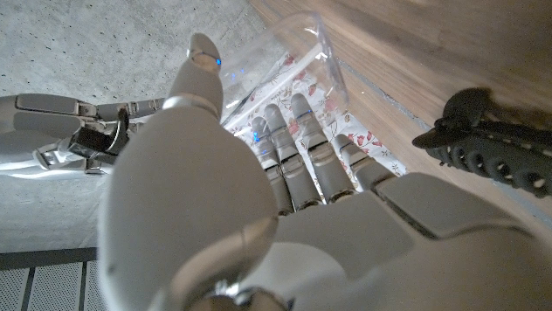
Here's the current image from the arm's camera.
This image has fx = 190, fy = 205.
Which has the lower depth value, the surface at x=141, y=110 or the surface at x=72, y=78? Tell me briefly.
It looks like the surface at x=141, y=110 is nearer.
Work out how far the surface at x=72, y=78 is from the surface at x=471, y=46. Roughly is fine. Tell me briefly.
Best guess: 92 centimetres.
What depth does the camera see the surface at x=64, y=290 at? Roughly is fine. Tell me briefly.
Depth: 100 centimetres.
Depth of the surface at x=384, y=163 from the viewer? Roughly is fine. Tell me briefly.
Somewhere near 50 centimetres.
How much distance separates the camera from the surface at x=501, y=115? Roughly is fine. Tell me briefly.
Depth: 13 centimetres.
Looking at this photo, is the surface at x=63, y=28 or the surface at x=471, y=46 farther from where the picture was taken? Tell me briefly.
The surface at x=63, y=28 is farther.
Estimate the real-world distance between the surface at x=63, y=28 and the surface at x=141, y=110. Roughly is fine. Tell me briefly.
Just about 56 centimetres.
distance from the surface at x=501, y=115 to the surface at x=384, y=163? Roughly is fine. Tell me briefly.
It comes to 39 centimetres.
